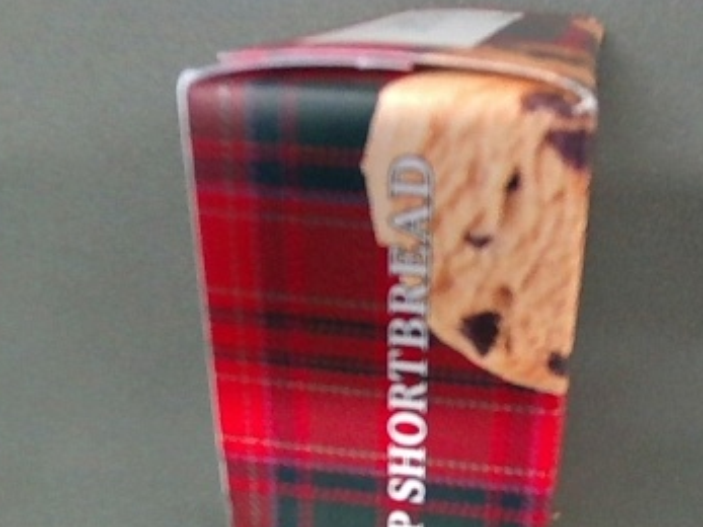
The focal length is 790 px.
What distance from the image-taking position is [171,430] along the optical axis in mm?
193

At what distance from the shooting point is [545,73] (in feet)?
0.221

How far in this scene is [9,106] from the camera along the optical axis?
17.2 cm

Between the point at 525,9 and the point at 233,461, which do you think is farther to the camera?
the point at 525,9

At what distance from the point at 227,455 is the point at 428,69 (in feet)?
0.150

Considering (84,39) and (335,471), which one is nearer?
(335,471)

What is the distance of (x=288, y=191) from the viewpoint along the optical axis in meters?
0.073

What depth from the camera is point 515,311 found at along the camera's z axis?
2.84 inches

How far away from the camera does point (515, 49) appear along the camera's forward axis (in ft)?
0.365

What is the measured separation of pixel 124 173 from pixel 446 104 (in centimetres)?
11.8

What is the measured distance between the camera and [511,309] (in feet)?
0.236

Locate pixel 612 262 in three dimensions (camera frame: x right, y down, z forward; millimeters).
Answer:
(54, 0, 157)

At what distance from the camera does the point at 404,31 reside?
0.126 m

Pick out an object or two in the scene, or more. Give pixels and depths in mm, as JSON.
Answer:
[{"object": "box", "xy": [387, 361], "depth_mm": 77}]

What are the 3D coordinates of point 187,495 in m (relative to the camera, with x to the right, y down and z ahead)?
(-0.041, 0.058, 0.200)

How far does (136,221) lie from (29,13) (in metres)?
0.044

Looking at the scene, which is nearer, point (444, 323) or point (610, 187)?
point (444, 323)
